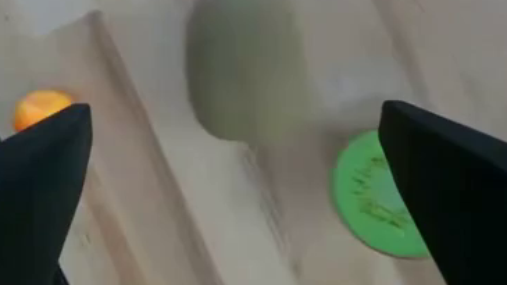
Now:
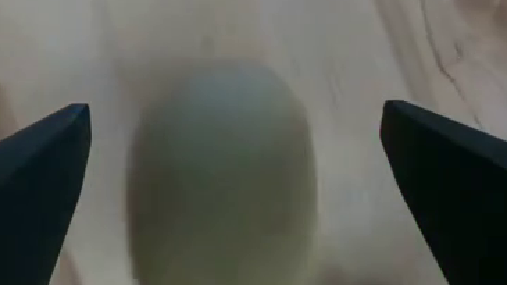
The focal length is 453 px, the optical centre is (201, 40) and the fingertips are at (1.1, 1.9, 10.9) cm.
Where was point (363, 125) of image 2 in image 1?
[342, 17]
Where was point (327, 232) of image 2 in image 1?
[322, 96]
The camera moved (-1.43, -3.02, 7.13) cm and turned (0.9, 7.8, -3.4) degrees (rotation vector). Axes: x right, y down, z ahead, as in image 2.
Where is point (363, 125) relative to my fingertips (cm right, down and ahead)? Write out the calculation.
Match in image 1: (342, 17)
Lens distortion: small
Without the rotation = (342, 17) rotated by (-0.9, -7.8, 3.4) degrees = (278, 31)
Disparity in y = 31 - 125 = -94 px
Pixels from centre = 31 - 40 = -9 px
Depth = (focal length * move down - pixels from centre * move ahead) / disparity = (453 * (-3.02) - (-9) * 7.13) / (-94) = (-1368.06 - (-64.17)) / (-94) = -1303.89 / (-94) = 13.9 cm
Right of the camera = (x - centre x) * depth / focal length = (363 - 201) * 13.9 / 453 = 5.0 cm
Down from the camera = (y - centre y) * depth / focal length = (125 - 40) * 13.9 / 453 = 2.6 cm
From the fingertips = (right, down, depth) - fingertips = (5.0, 2.6, 13.9) - (1.1, 1.9, 10.9) = (3.9, 0.7, 3.0) cm
Between the fingers? no
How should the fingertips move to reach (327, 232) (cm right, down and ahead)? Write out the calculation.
Match in image 1: (322, 96)
Lens distortion: small
Without the rotation = (322, 96) rotated by (-0.9, -7.8, 3.4) degrees = (254, 107)
Disparity in y = 107 - 232 = -125 px
Pixels from centre = 107 - 40 = 67 px
Depth = (focal length * move down - pixels from centre * move ahead) / disparity = (453 * (-3.02) - 67 * 7.13) / (-125) = (-1368.06 - 477.71) / (-125) = -1845.77 / (-125) = 14.8 cm
Right of the camera = (x - centre x) * depth / focal length = (327 - 201) * 14.8 / 453 = 4.1 cm
Down from the camera = (y - centre y) * depth / focal length = (232 - 40) * 14.8 / 453 = 6.3 cm
From the fingertips = (right, down, depth) - fingertips = (4.1, 6.3, 14.8) - (1.1, 1.9, 10.9) = (3.0, 4.4, 3.9) cm
Between the fingers? no
